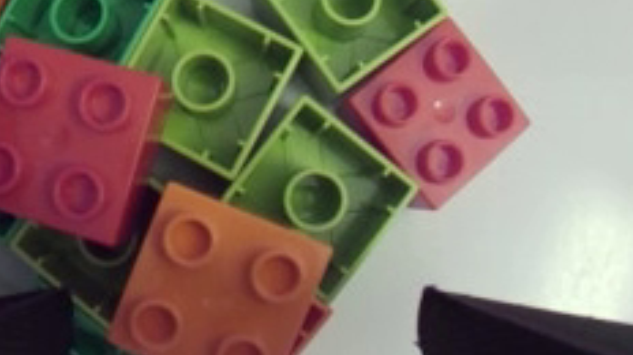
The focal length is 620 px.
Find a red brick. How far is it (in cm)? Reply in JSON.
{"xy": [61, 137], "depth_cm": 10.7}
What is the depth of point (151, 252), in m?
0.106
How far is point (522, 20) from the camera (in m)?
0.154
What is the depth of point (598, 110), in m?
0.152
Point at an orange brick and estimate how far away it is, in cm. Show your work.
Pixel: (219, 290)
Edge pixels: (131, 268), (300, 337)
Size in the image = √((300 - 131)² + (337 - 268)²) = 183 px
Physical size ≈ 3.2 cm
Depth = focal length · physical size / size in the image = 620 · 3.2 / 183 = 10.8 cm
